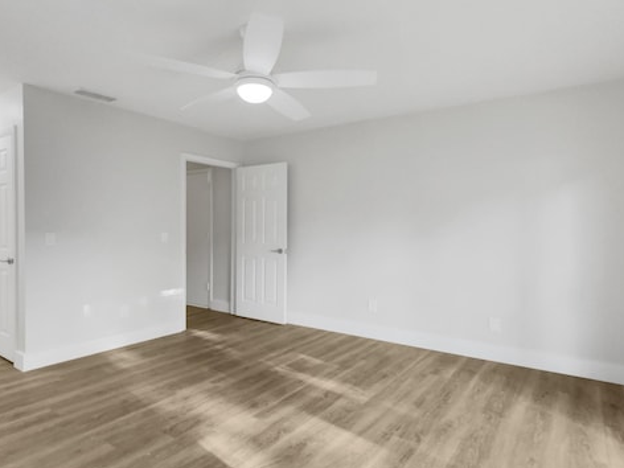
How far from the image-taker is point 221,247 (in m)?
5.77

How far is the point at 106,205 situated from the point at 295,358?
2448 millimetres

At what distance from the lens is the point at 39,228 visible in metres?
3.36

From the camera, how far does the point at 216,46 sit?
2.61 metres

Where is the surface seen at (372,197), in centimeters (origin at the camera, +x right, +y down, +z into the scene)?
(69, -42, 448)

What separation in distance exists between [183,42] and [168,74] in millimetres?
579

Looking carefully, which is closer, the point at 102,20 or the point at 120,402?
the point at 102,20

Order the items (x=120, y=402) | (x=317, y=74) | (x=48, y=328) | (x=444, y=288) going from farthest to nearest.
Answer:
(x=444, y=288) > (x=48, y=328) > (x=120, y=402) > (x=317, y=74)

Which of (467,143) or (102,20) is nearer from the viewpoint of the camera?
(102,20)

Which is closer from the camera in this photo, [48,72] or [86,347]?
[48,72]

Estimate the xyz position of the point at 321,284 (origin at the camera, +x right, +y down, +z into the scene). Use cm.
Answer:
(12, 64, 485)

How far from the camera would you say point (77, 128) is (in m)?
3.62

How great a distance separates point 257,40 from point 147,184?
2.74 metres

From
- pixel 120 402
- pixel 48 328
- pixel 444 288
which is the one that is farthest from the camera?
pixel 444 288

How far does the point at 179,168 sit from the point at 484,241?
3.46 metres

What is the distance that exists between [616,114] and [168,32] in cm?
356

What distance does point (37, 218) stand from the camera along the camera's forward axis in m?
3.35

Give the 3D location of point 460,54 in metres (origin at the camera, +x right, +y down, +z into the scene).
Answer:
(1.06, -1.28, 2.78)

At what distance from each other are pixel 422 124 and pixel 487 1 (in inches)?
80.1

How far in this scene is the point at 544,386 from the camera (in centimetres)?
320

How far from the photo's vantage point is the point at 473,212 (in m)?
3.87

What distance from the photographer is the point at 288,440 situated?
7.56 feet

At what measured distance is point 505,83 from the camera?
3348 millimetres
